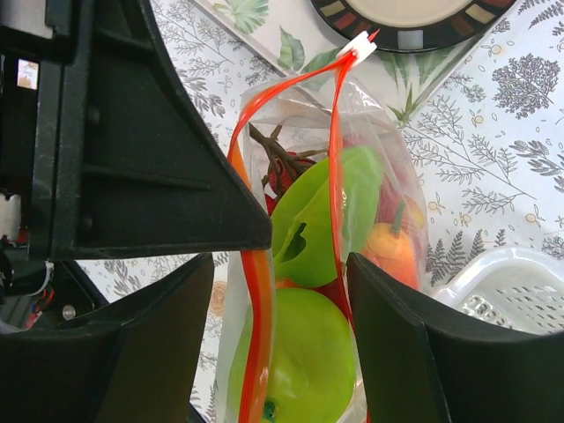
camera depth of the spot at pixel 526,242: 12.8 in
direct distance the spot at pixel 526,242–the spot at pixel 173,158: 13.6 in
the spot at pixel 505,83 range from camera: 13.3 in
the spot at pixel 23,295 distance from lens: 17.1 in
sensor-to-spot at pixel 211,309 distance: 15.8 in
measured depth of the spot at pixel 100,330: 2.6 in
deeper of the spot at pixel 284,265 and the spot at pixel 173,158: the spot at pixel 284,265
